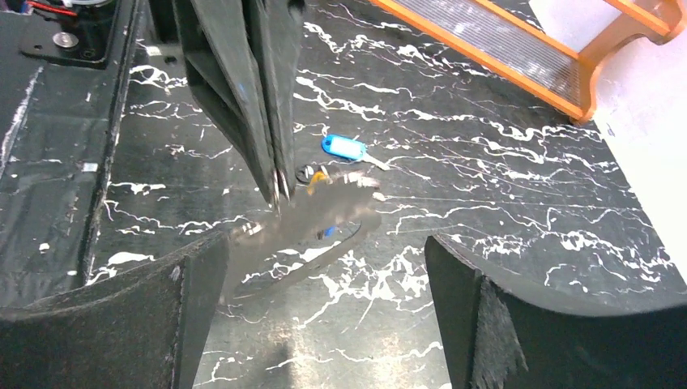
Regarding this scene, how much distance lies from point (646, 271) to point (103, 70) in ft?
2.278

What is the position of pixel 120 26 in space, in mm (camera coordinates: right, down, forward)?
(-244, -187, 378)

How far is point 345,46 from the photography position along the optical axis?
1.589 feet

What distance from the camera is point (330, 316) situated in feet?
1.002

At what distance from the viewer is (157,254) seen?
28.5 centimetres

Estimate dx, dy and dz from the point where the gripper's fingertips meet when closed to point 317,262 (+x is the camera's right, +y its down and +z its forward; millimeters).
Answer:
(-16, 40, 165)

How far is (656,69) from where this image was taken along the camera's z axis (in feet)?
1.787

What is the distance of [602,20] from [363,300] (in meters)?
0.668

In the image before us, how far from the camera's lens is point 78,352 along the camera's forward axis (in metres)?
0.063

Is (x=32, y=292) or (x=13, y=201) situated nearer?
(x=32, y=292)

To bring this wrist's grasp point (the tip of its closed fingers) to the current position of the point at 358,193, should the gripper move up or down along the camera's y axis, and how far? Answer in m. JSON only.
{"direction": "up", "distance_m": 0.020}

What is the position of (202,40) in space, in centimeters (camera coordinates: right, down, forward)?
(-6.5, -7.2, 16.0)

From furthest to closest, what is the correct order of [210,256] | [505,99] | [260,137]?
1. [505,99]
2. [260,137]
3. [210,256]

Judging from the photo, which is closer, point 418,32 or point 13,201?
point 13,201

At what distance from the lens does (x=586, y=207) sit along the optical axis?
0.488m

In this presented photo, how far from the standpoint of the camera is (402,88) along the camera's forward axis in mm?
480

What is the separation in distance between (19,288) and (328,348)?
9.07 inches

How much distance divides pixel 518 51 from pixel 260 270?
0.575m

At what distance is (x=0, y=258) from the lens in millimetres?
252

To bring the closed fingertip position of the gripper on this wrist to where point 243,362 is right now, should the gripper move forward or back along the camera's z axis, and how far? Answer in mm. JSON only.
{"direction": "forward", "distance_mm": 119}

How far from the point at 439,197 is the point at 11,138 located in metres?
0.408

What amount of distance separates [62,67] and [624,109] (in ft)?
2.577

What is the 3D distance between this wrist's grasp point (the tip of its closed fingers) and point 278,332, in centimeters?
17.1

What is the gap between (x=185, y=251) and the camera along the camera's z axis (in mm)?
119

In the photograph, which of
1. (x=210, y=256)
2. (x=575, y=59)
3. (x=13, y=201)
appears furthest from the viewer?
(x=575, y=59)

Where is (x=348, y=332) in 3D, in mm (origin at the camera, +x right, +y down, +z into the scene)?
(4, 117, 304)

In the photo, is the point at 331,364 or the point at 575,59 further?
the point at 575,59
